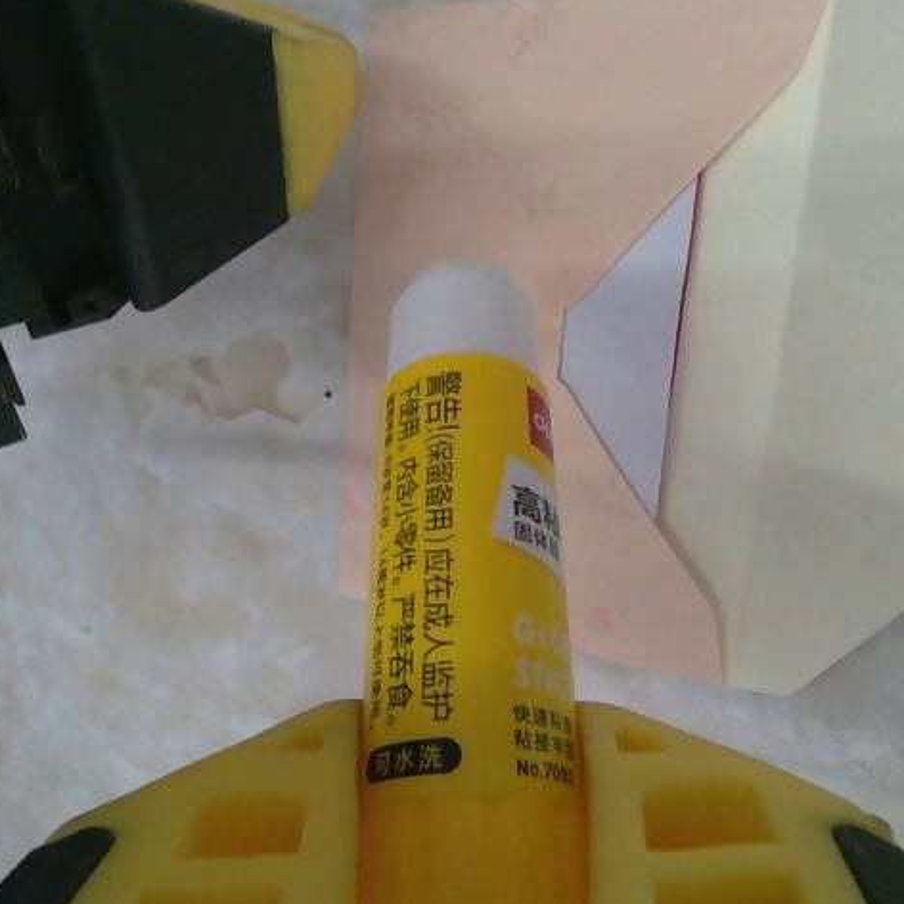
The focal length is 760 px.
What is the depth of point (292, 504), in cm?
23.4
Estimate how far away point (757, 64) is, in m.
0.161
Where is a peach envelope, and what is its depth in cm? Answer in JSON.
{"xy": [581, 129], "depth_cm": 17.8}
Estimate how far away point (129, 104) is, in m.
0.124
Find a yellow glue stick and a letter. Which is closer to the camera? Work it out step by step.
Yellow glue stick: pixel (456, 550), depth ≈ 8.2 cm
Letter: pixel (629, 359), depth ≈ 18.1 cm
Compare the depths: 8.2 < 18.1
Closer: yellow glue stick
